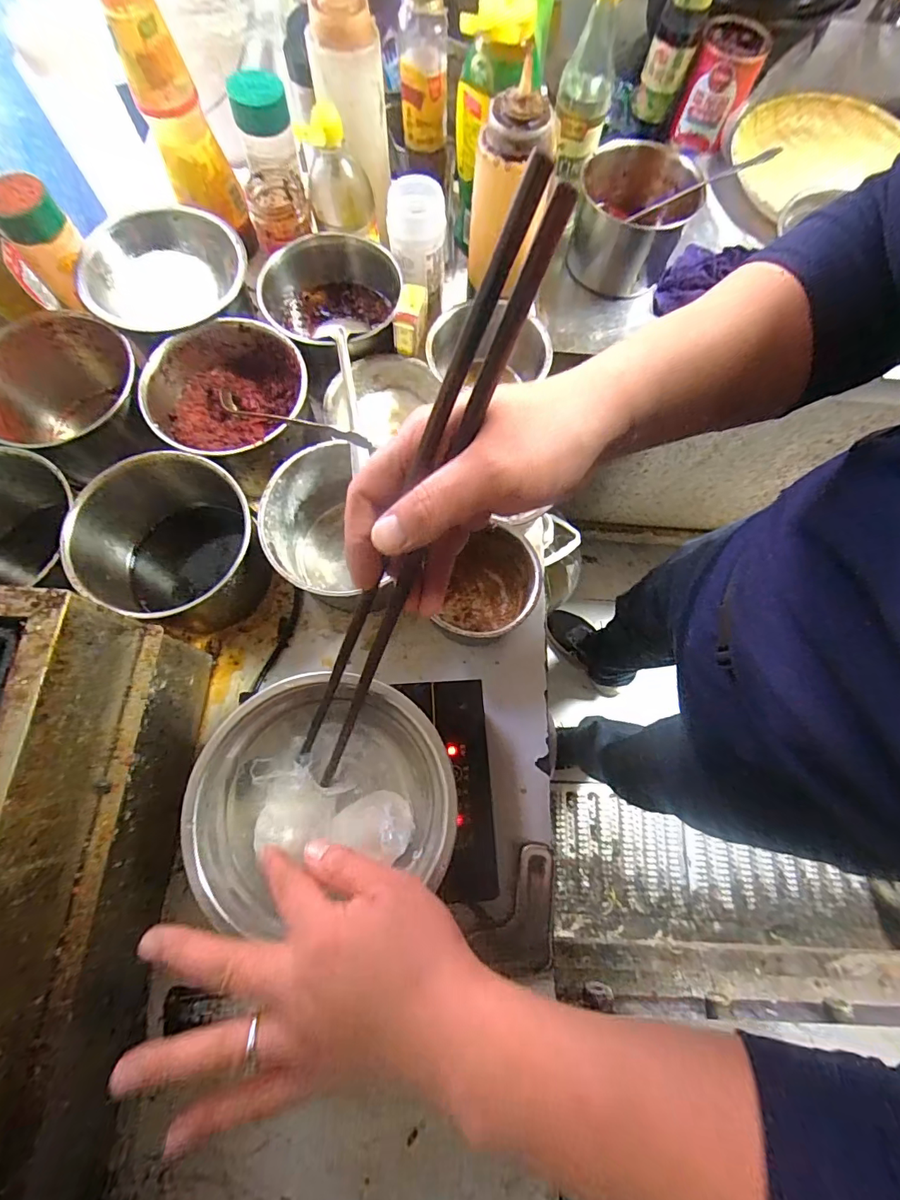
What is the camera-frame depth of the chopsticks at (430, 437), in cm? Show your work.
Edges: (559, 184), (322, 781)
Actual span across the view ≈ 37.6 cm
Span in the image = √((559 - 322)² + (781 - 184)²) = 642 px
Focal length ≈ 480 px
Distance from the camera = focal length · actual span / span in the image = 480 · 37.6 / 642 = 28.1 cm
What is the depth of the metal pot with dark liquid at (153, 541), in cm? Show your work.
Edges: (60, 554), (265, 556)
Actual span across the view ≈ 20.3 cm
Span in the image = √((265 - 60)² + (556 - 554)²) = 205 px
Distance from the camera = focal length · actual span / span in the image = 480 · 20.3 / 205 = 47.5 cm
